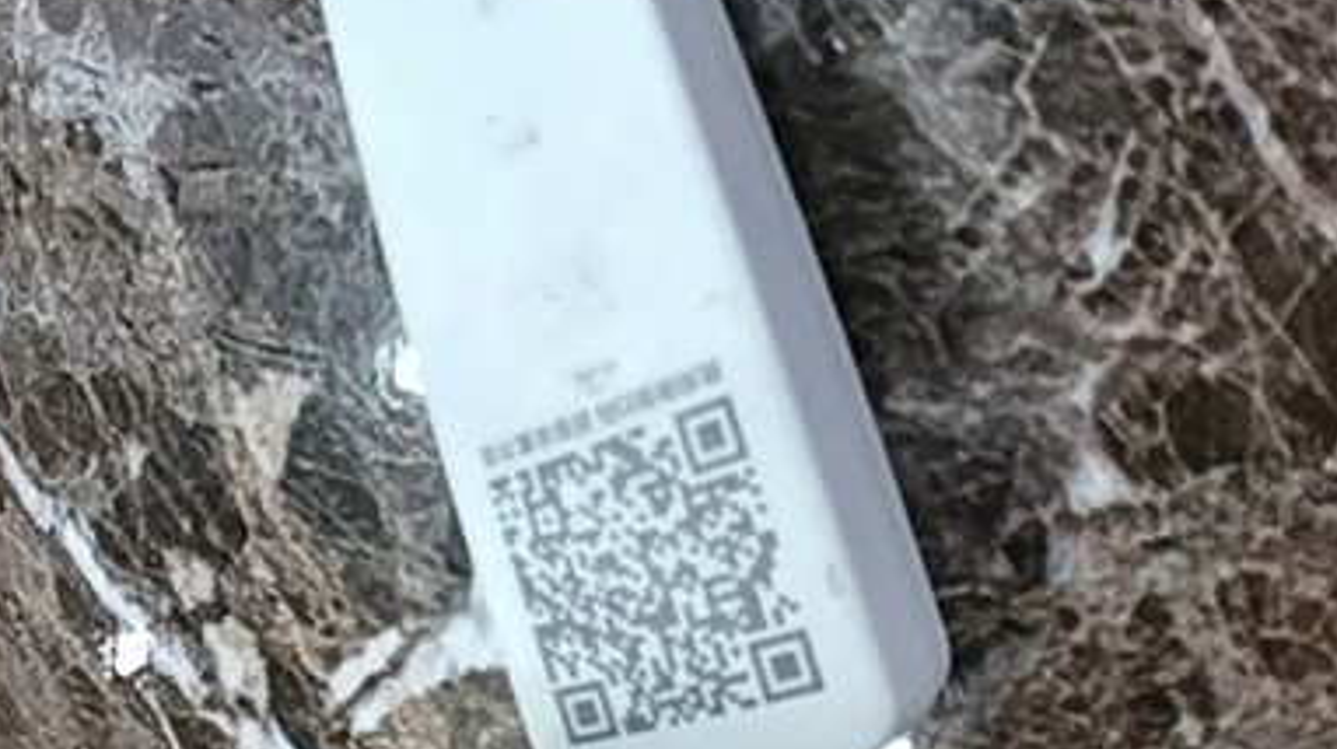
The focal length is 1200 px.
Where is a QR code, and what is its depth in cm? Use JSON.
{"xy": [649, 572], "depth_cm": 9.7}
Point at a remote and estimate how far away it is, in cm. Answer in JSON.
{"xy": [561, 187], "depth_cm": 10.3}
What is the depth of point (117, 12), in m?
0.17
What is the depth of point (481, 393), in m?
0.11
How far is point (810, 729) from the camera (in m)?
0.09
